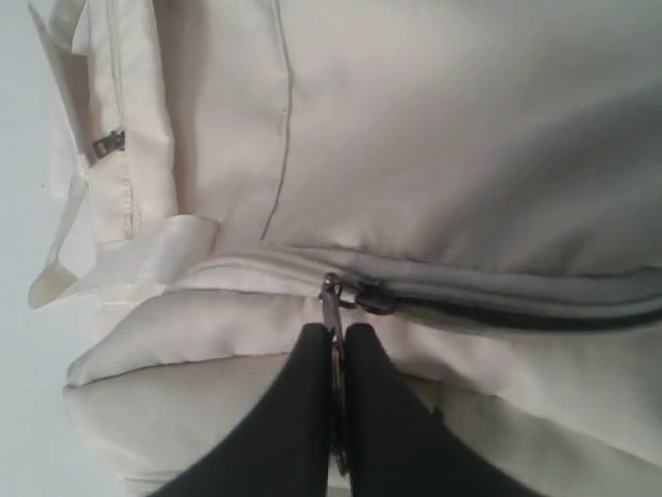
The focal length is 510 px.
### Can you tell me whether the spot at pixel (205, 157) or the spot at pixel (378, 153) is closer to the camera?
The spot at pixel (378, 153)

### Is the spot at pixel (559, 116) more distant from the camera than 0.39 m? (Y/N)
N

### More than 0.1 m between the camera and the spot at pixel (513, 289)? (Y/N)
Y

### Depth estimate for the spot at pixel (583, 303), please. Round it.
0.17 m

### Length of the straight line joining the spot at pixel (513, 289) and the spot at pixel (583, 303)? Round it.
0.02 m

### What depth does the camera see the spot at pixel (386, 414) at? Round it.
0.08 m

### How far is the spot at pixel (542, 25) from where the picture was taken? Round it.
0.20 m

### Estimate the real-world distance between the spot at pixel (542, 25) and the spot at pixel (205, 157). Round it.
0.18 m

